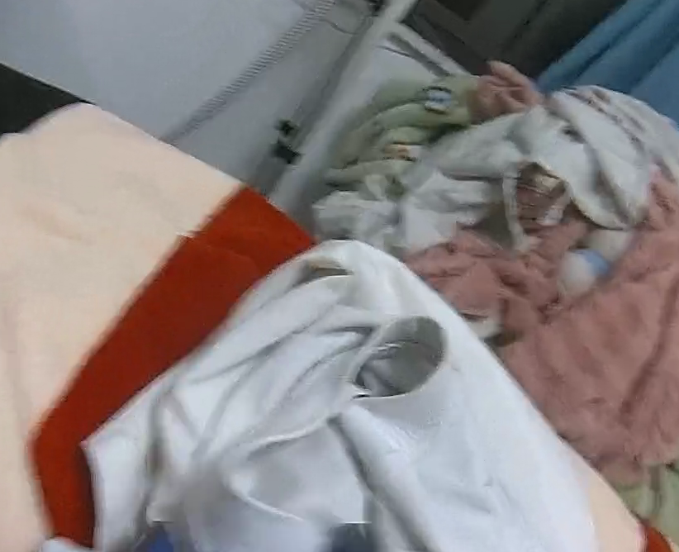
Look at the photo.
Which of the spot at pixel (x=383, y=354) and the crumpled white garment at (x=336, y=442) is at the greater distance from the camera? -> spot at pixel (x=383, y=354)
how far away is the spot at pixel (x=595, y=113) from the camera in this shot
Answer in meters. No need to be exact. Leave out the unit. -> 1.07
Can you estimate how far the spot at pixel (x=383, y=354) is from the crumpled white garment at (x=336, y=442) (meters)? No need to be exact. Leave out the unit. -> 0.04
Work out how far the spot at pixel (x=310, y=93) is from the camera's viewpoint. Answer in meters. No need to be exact. Leave out the unit. -> 1.22
Could you estimate how far the spot at pixel (x=513, y=195) is from the camera (meters)? No need to be exact. Leave out the unit. -> 1.00
At what distance from the camera does the spot at pixel (x=541, y=26) appear (meters)? No need to be exact. Leave out the unit. -> 1.48
For the spot at pixel (x=671, y=466) and the spot at pixel (x=647, y=59), whose distance to the camera is larger? -> spot at pixel (x=647, y=59)
